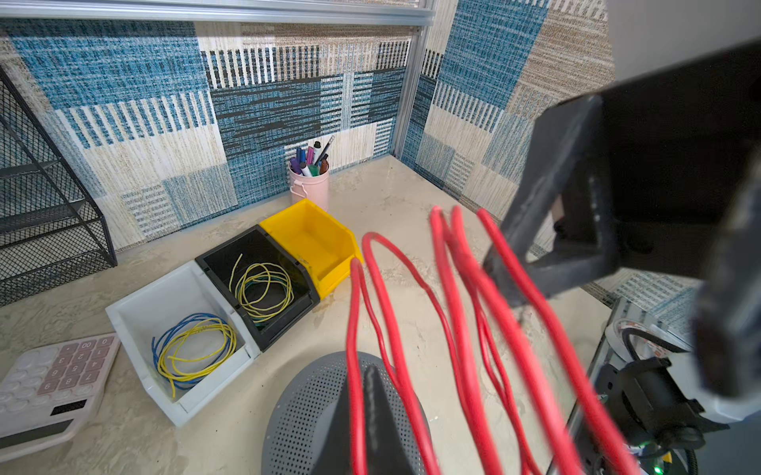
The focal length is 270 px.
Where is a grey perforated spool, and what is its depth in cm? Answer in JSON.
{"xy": [302, 414], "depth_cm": 32.8}
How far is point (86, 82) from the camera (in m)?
0.396
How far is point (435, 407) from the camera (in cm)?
41.3
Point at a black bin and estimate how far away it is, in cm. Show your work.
Position in the image: (252, 243)
Opposite edges: (231, 238), (293, 323)
Apparent span = sqrt((293 - 231)^2 + (323 - 238)^2) = 105 px
Actual span ≈ 18.3 cm
Distance = focal length * actual span / apparent span = 270 * 18.3 / 105 = 47.1 cm
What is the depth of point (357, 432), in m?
0.065
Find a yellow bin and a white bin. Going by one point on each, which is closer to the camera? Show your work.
Yellow bin: at (305, 230), depth ≈ 61.9 cm
White bin: at (183, 294), depth ≈ 44.5 cm
Compare the depths: 44.5 < 61.9
Closer to the camera: white bin
